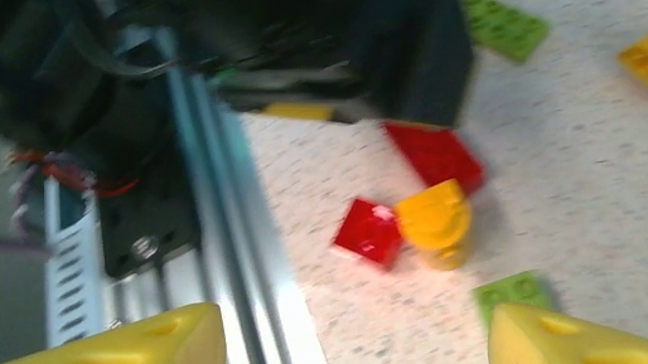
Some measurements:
> From the jaws, how far left or right is the green brick seen at (525, 287)?
3.3 in right
> Where does the yellow cylinder seen at (435, 218) sit laterally compared with the fingertips?
1.6 in right
> Identify whether the green lego seen at (502, 27) is left or right of the gripper in the image.
right
> Robot, how far forward along the gripper's pointing direction is the green lego seen at (502, 27) from your fingertips?
10.2 in
> how far forward along the gripper's pointing direction is the yellow cylinder seen at (435, 218) relative to the finger tips
5.2 in
> How much more must the gripper move forward for its fingers to be level with the green brick seen at (525, 287)?
4.6 in
